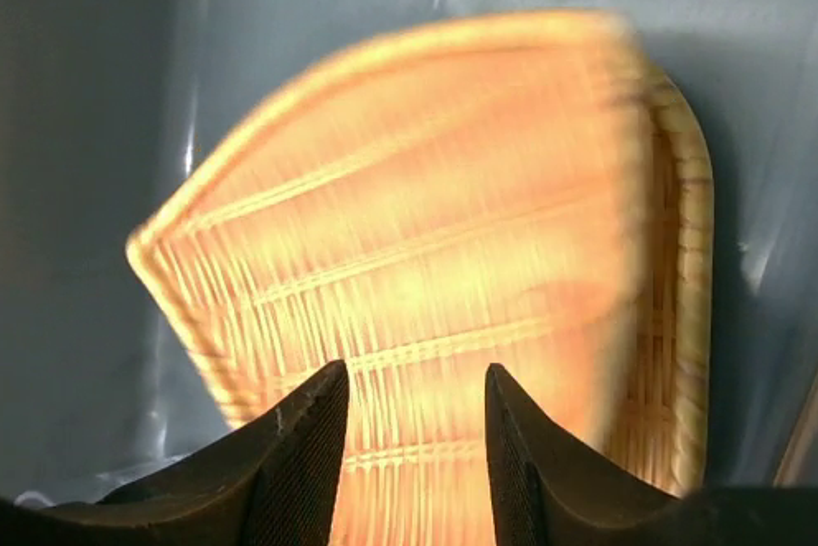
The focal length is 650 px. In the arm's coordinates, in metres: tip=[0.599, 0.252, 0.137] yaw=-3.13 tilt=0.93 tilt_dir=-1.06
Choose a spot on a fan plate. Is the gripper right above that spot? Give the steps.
Fan plate: at (409, 231)
Spot straight below the gripper: (547, 333)
Offset right in the image ≈ -0.053 m
Offset up in the image ≈ 0.033 m
Image right, in the arm's axes = (cos(yaw), sin(yaw)) = (cos(-3.13), sin(-3.13)) = (-1.000, -0.012)
Image up, in the arm's axes = (-sin(yaw), cos(yaw)) = (0.012, -1.000)
Move = offset right * image right + offset up * image up = -0.053 * (-1.000, -0.012) + 0.033 * (0.012, -1.000) = (0.053, -0.032) m
Goal = tip + move = (0.599, 0.252) + (0.053, -0.032) = (0.652, 0.220) m
Distance to move = sqrt(0.053^2 + (-0.032)^2) = 0.062 m
Lined up (within 0.02 m)? 0.062 >= 0.02, so no
